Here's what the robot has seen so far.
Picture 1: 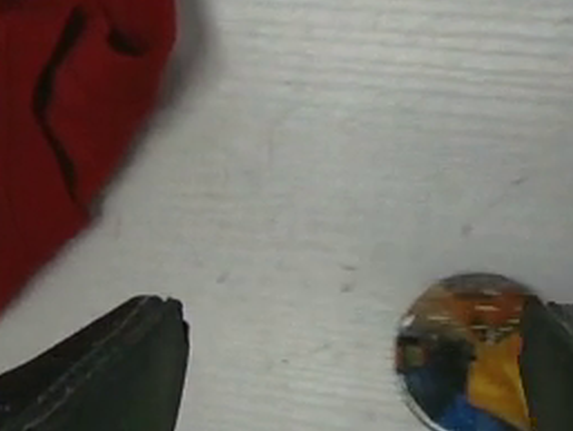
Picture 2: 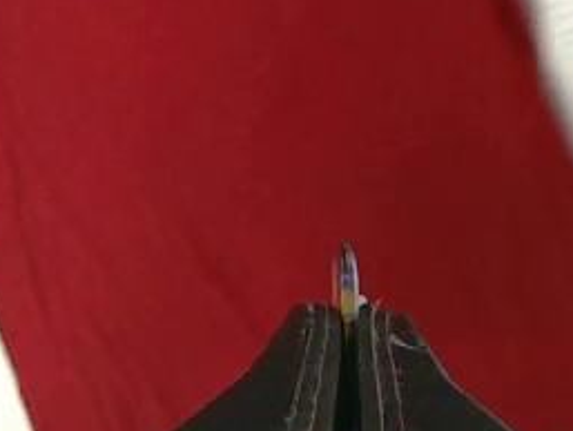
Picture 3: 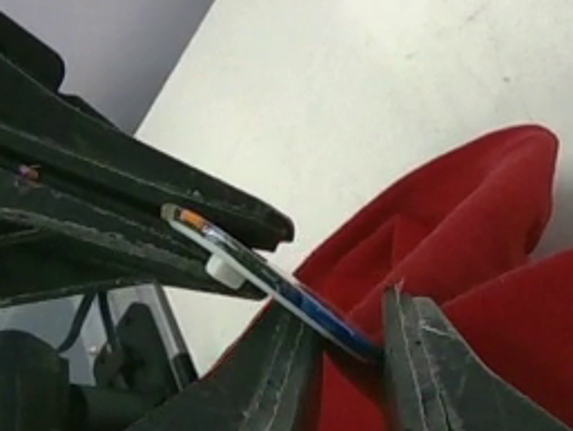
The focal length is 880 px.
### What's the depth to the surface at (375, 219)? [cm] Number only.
45.5

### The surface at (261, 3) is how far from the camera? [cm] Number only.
61.5

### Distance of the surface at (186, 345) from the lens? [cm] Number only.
59.2

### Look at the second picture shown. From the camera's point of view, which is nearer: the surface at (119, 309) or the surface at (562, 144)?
surface at (562, 144)

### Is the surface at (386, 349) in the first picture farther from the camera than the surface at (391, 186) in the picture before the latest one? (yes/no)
no

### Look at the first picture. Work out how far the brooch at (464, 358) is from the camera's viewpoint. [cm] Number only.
21.8

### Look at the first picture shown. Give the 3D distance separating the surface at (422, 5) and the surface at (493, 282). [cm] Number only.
7.2

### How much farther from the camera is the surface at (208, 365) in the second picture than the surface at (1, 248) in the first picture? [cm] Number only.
17.7

